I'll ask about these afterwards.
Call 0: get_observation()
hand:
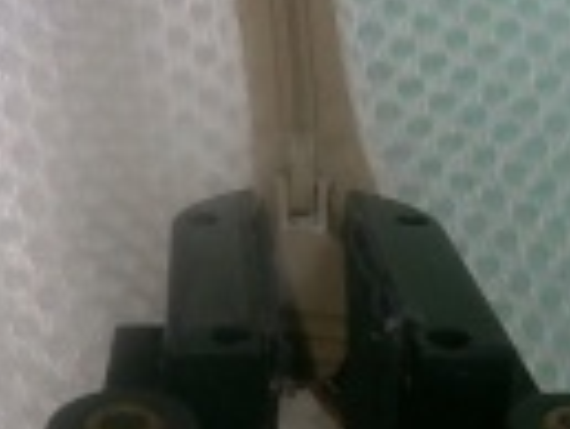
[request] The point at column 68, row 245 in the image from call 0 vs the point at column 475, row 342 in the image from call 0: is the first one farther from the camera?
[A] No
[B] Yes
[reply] B
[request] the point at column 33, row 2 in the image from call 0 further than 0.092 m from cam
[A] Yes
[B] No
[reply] A
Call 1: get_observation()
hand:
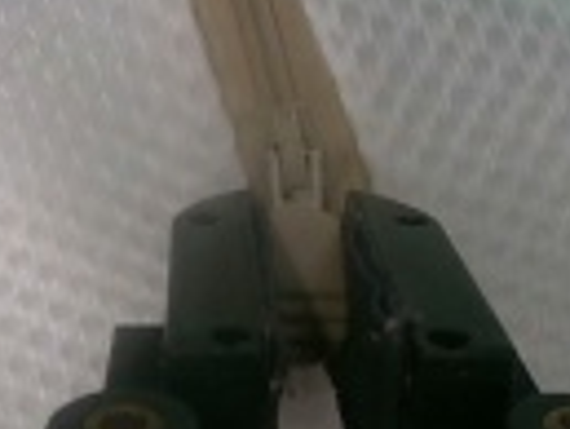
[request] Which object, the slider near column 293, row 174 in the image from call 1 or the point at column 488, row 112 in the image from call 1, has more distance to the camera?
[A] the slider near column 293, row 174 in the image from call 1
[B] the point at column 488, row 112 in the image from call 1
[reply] B
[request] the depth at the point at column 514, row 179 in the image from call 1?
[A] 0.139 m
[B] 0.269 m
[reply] A
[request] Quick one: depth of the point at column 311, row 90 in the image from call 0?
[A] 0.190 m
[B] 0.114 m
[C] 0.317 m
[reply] B
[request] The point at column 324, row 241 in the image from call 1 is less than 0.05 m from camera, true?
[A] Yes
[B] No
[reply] B
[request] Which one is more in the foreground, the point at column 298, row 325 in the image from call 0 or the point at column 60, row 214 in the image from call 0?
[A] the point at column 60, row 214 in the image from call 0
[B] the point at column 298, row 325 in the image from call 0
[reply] B
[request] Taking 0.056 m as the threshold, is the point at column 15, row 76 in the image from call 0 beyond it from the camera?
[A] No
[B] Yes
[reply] B
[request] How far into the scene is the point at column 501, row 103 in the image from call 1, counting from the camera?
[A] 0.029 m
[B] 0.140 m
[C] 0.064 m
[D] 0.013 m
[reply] B
